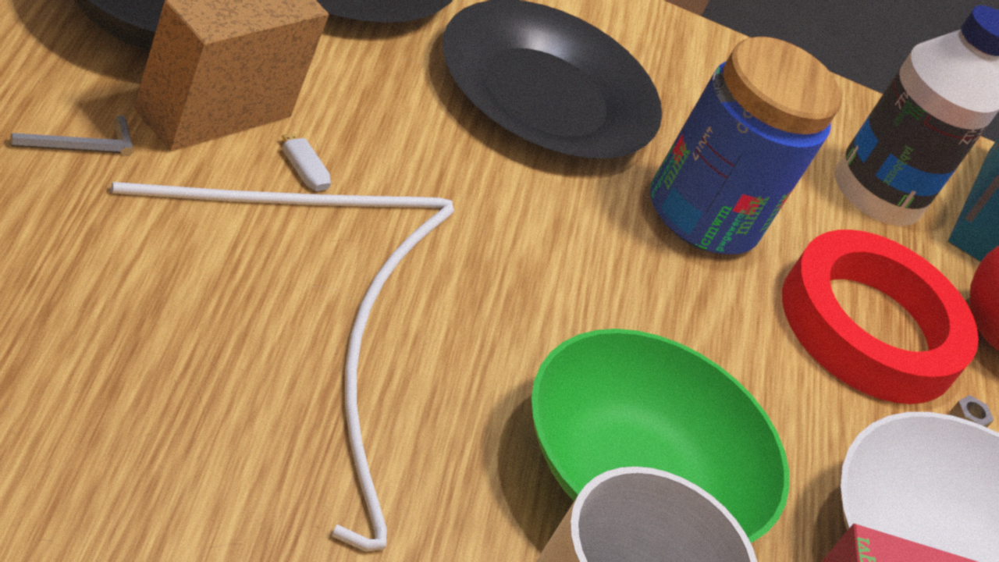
### How far back from the lens is the surface at x=730, y=37?
1.169 metres

### how far away is the jar located at x=745, y=145 from the camera in this shot
0.940 metres

### Range to the bowl located at x=658, y=421?
0.879 metres

### Please estimate how far the bowl located at x=658, y=421 lies from the bottle located at x=925, y=122.
0.284 metres

### Note to self: check how much farther the bottle located at x=925, y=122 is from the camera than the surface at x=154, y=531.
0.302 metres

